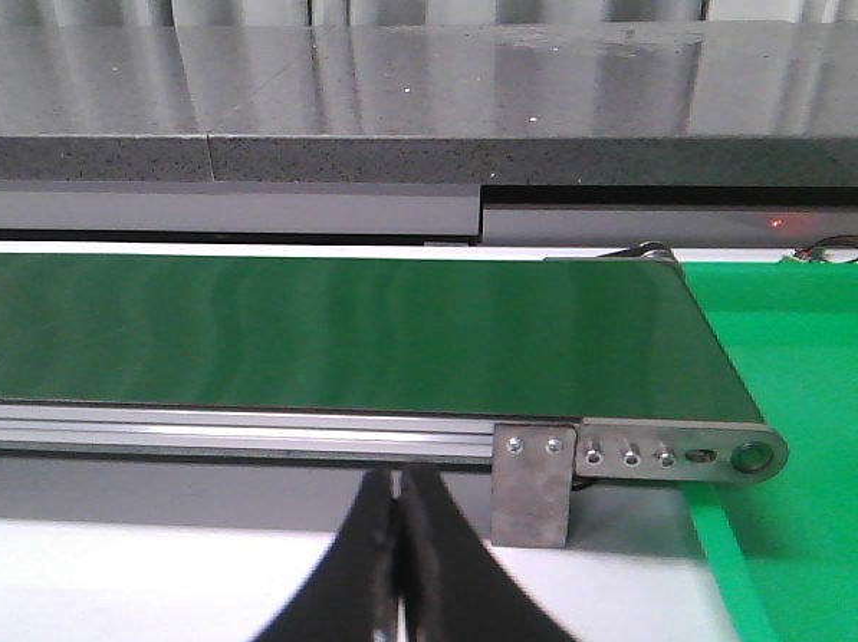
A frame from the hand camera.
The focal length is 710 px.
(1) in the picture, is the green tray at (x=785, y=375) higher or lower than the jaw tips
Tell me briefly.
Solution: The green tray at (x=785, y=375) is higher in the picture.
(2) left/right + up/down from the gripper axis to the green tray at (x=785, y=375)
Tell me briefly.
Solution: Shift 9.0 inches right and 4.2 inches down.
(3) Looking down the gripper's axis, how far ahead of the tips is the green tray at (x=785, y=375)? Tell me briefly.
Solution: The green tray at (x=785, y=375) is 11.6 inches ahead.
